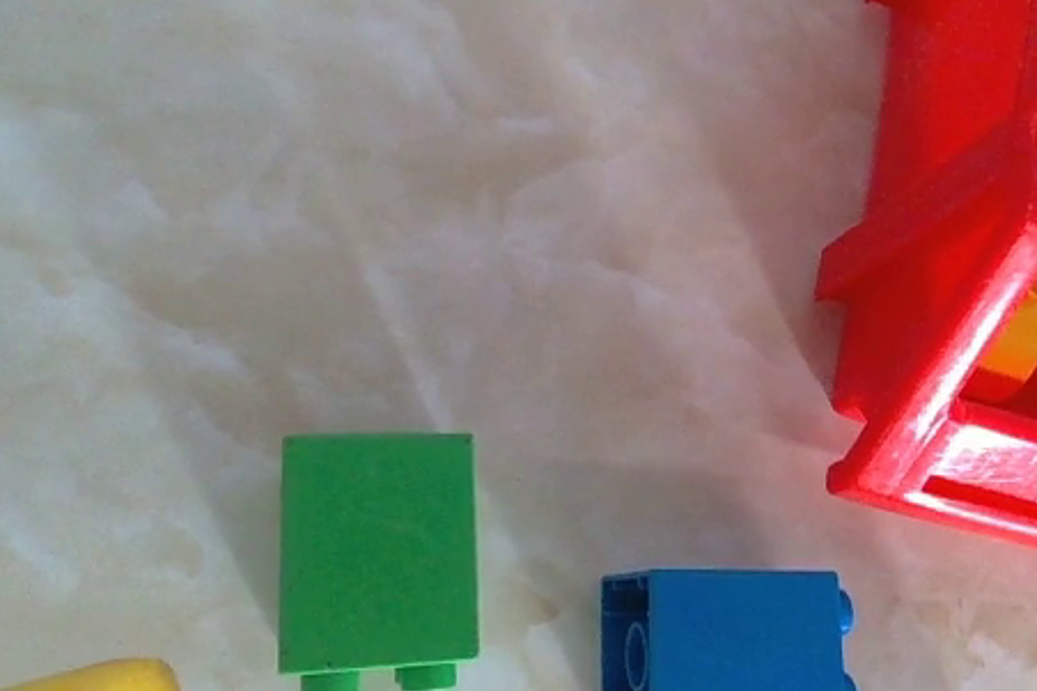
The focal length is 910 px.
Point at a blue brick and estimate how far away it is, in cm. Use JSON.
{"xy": [728, 657], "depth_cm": 16.2}
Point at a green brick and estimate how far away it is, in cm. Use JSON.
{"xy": [379, 554], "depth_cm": 14.8}
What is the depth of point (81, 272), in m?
0.174
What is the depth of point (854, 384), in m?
0.205
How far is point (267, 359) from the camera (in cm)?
18.1
